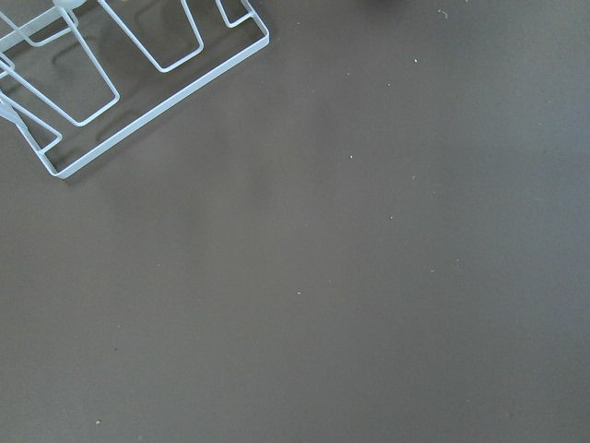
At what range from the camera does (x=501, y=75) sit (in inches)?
15.90

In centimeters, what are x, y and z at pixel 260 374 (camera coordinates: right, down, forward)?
(-3.0, 13.0, 37.3)

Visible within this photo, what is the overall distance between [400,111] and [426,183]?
71 mm

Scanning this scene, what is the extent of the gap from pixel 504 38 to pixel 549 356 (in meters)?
0.299

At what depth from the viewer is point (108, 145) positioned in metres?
0.380

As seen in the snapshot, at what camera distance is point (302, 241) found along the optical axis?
383 millimetres

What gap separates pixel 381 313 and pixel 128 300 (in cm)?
22.2

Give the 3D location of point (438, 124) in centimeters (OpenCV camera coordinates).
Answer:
(13.2, -9.2, 39.7)

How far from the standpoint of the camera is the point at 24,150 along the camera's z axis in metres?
0.378

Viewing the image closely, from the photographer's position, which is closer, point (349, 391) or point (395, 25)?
point (349, 391)

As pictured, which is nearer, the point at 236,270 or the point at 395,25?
the point at 236,270

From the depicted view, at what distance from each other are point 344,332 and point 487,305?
132 mm

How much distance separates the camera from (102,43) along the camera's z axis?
1.275 feet

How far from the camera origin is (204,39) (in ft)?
1.288

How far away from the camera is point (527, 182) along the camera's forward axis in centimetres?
39.7

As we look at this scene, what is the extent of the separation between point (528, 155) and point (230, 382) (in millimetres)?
340

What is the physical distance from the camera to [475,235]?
391mm

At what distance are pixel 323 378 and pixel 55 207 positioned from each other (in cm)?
27.8

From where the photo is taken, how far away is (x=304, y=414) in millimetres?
371

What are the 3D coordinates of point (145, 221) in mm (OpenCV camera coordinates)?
(-132, -3, 378)
